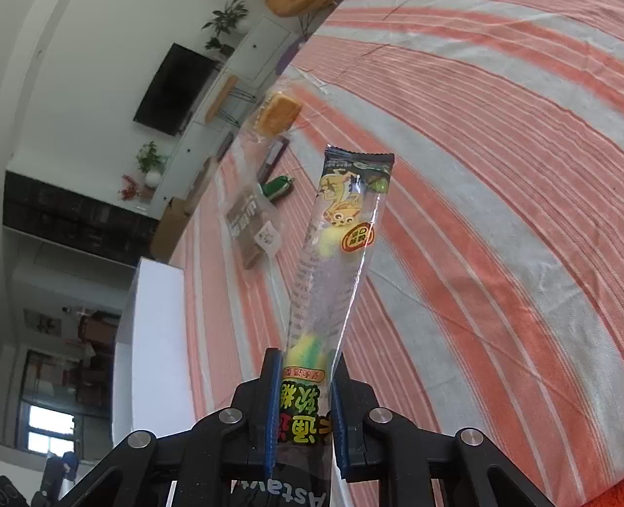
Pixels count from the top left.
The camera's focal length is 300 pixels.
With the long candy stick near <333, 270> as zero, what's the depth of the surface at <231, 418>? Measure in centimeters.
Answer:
-5.2 cm.
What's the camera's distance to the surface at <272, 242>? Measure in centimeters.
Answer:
31.8 cm.
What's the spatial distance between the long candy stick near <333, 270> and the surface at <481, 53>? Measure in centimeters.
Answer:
23.7 cm.
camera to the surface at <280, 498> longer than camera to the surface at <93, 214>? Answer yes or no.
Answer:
No.
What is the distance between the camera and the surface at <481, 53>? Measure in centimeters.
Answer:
18.6 cm.
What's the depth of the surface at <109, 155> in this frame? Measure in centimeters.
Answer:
251.2 cm.
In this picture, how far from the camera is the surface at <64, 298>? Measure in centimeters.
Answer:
330.1 cm.
